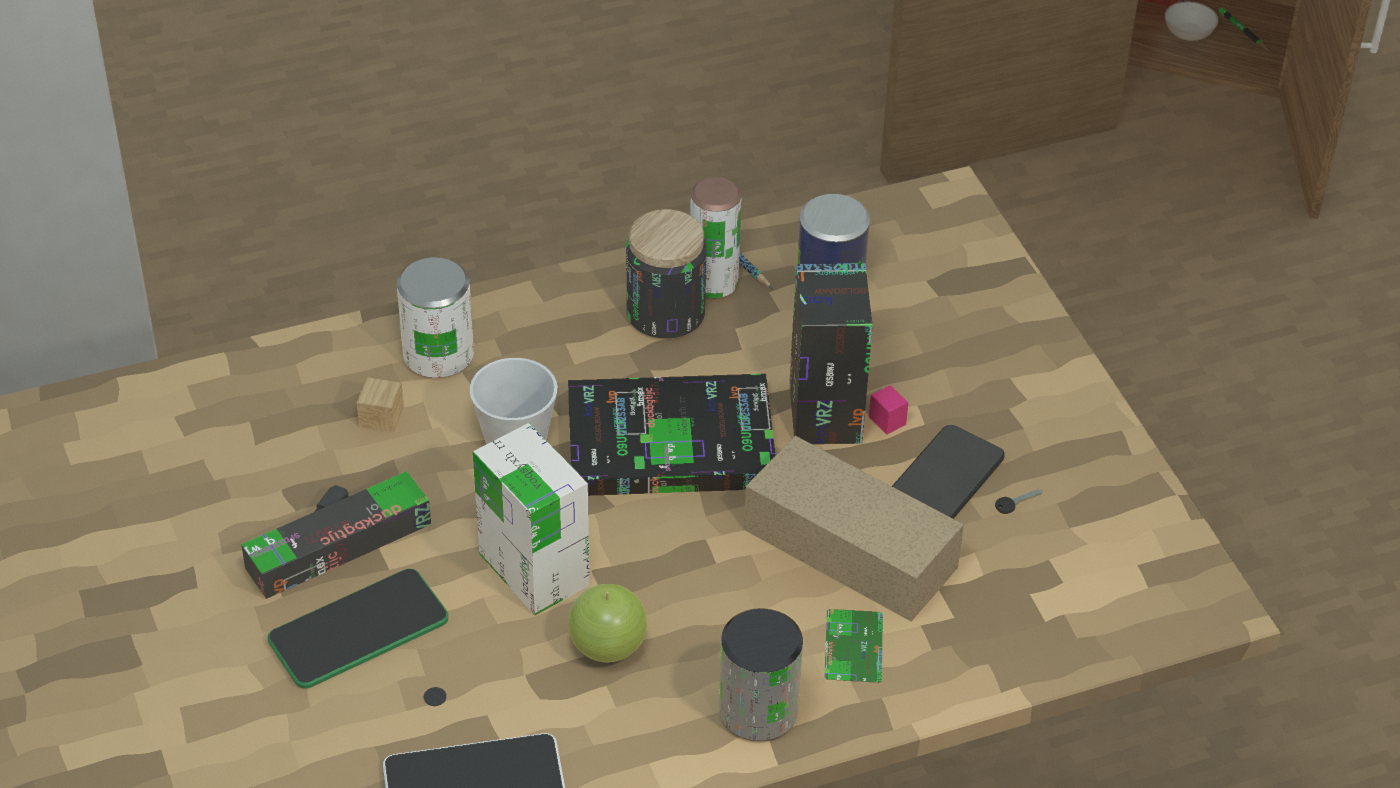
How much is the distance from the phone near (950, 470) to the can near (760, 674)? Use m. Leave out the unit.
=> 0.40
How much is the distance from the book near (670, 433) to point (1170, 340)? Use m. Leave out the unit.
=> 1.44
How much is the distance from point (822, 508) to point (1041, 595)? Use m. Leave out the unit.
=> 0.23
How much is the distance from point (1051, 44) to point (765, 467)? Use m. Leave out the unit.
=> 1.66
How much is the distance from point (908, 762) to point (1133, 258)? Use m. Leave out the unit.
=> 1.03
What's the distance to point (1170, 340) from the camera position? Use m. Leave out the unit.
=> 3.92
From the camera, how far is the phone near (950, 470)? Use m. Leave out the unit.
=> 2.68
